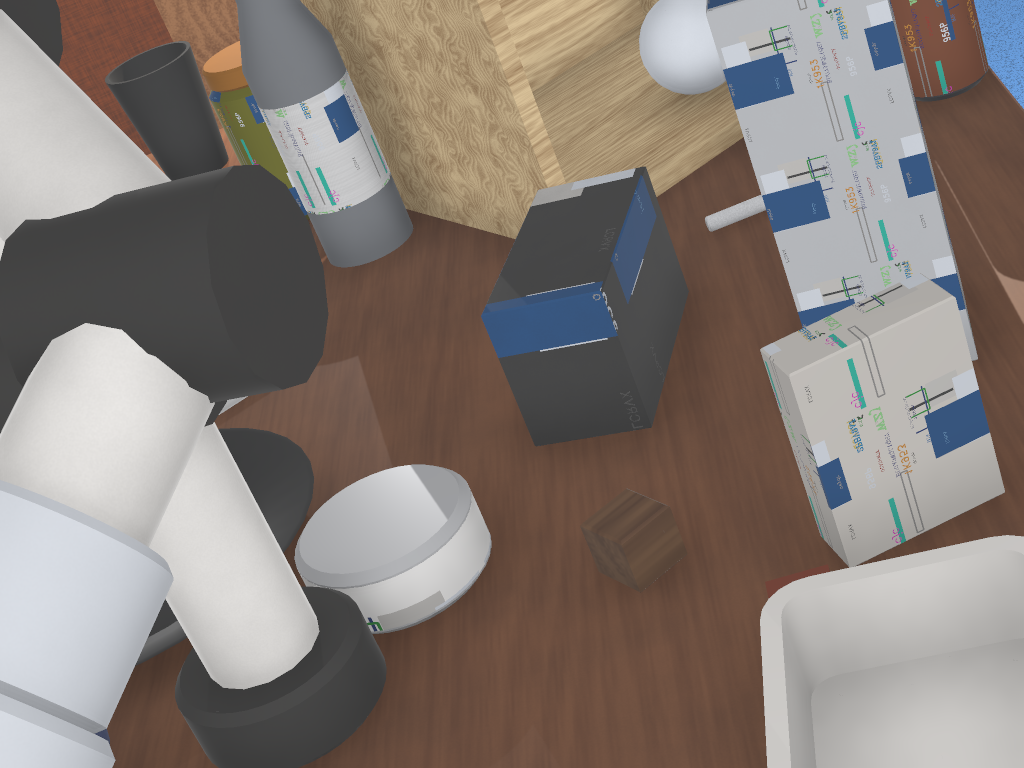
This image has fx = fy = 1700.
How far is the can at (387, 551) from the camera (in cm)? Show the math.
Physical span ≈ 7.8 cm
Edges: (319, 586), (477, 507)
Apparent span = √((477 - 319)² + (586 - 507)²) = 177 px
Depth = focal length · physical span / apparent span = 1700 · 7.8 / 177 = 74.9 cm
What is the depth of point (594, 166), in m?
1.06
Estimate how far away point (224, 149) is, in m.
1.36
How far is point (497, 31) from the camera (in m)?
0.93
